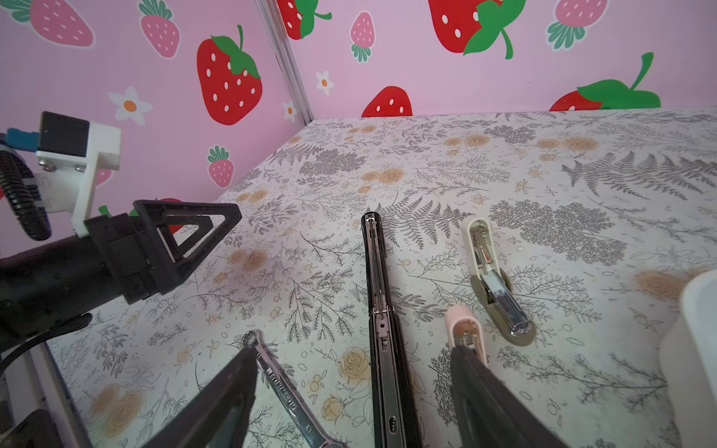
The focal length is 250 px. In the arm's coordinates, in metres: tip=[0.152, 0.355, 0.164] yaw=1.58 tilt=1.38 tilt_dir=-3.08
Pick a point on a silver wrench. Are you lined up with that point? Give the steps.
Silver wrench: at (285, 394)
Where the gripper would land if it went straight down: below the image
Error right in the image ≈ -0.105 m
Error up in the image ≈ 0.047 m
Image right, in the arm's axes = (cos(yaw), sin(yaw)) = (cos(1.58), sin(1.58)) = (-0.009, 1.000)
Image up, in the arm's axes = (-sin(yaw), cos(yaw)) = (-1.000, -0.009)
Move = error right × image right + error up × image up = -0.105 × (-0.009, 1.000) + 0.047 × (-1.000, -0.009) = (-0.046, -0.105) m
Target = tip + move = (0.152, 0.355) + (-0.046, -0.105) = (0.106, 0.250) m
Distance to move = √((-0.046)² + (-0.105)²) = 0.115 m
Lined up (within 0.02 m)? 0.115 ≥ 0.02, so no
